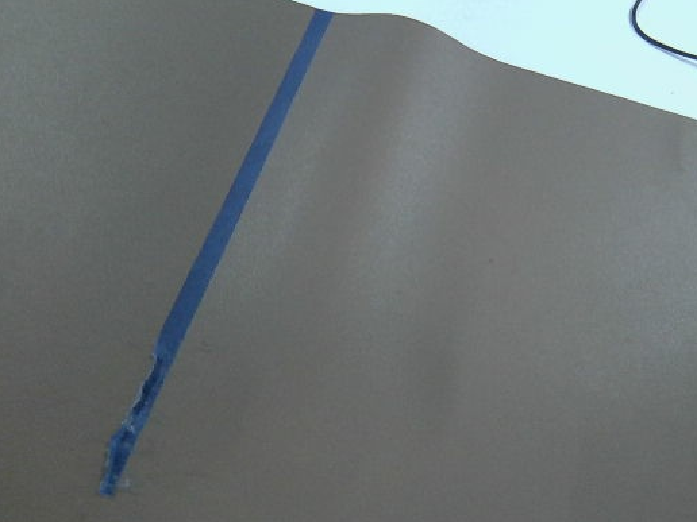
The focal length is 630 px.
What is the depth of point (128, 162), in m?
0.29
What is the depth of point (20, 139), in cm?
29.4
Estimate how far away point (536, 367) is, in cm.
27.6
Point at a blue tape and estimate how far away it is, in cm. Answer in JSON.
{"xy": [183, 312], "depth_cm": 27.0}
